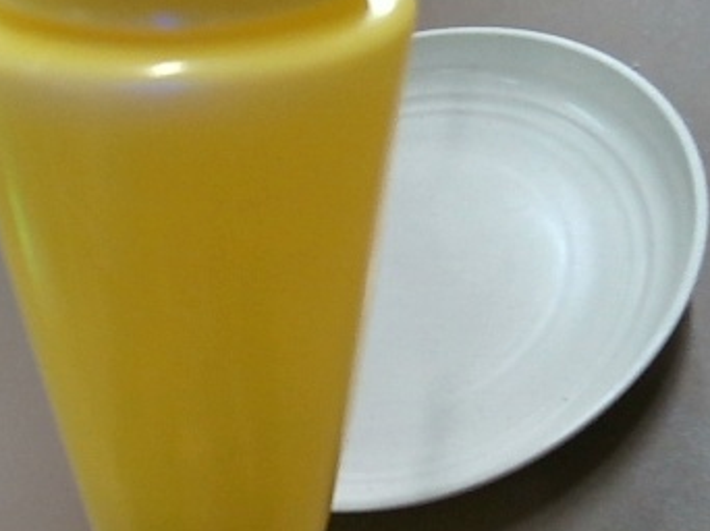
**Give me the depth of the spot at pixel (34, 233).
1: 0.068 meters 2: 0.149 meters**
1

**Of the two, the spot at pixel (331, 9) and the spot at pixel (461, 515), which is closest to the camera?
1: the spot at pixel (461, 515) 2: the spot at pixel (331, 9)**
2

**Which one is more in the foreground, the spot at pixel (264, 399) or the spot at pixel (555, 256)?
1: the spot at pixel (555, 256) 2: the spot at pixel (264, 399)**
2

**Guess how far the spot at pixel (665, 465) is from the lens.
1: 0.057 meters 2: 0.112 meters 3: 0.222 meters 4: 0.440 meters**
3

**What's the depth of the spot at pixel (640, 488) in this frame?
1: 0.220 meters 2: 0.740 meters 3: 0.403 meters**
1

